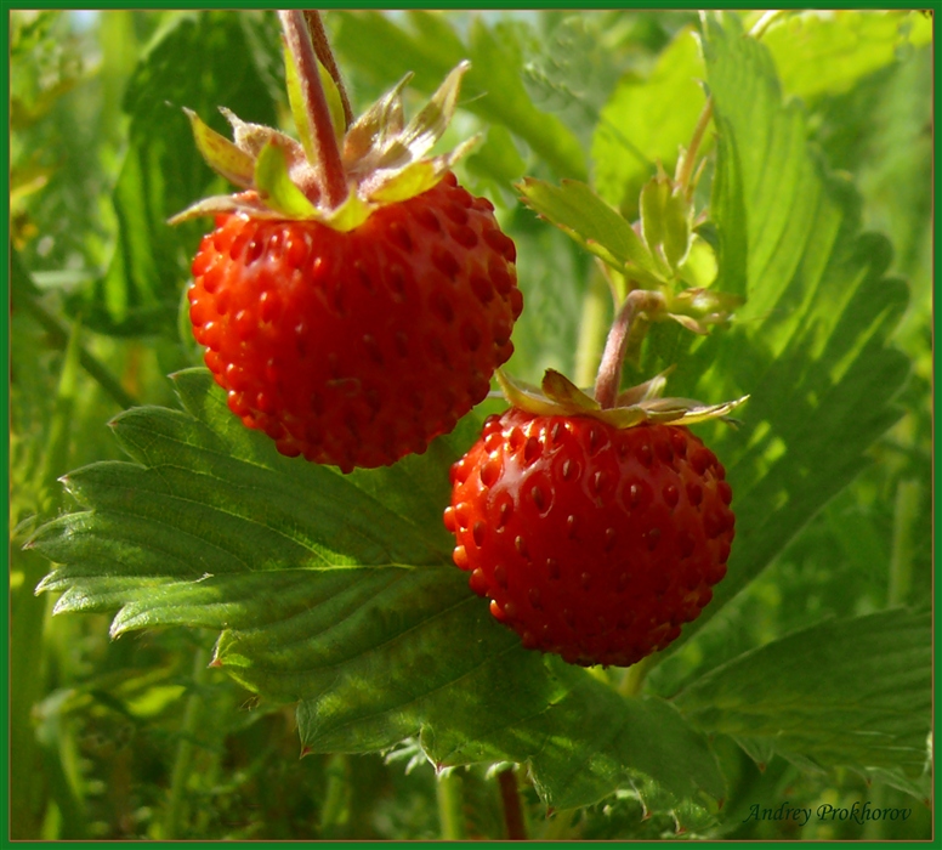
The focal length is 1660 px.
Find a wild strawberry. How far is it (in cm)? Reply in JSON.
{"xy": [350, 282], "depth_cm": 7.2}
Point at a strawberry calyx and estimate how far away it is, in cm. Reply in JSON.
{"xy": [301, 163], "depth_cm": 7.4}
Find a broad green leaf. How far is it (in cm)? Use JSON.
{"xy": [345, 602], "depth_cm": 8.4}
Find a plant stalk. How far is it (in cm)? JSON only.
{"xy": [315, 108], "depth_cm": 7.1}
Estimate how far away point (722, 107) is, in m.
0.09
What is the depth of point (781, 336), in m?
0.10
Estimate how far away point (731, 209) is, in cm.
9.1
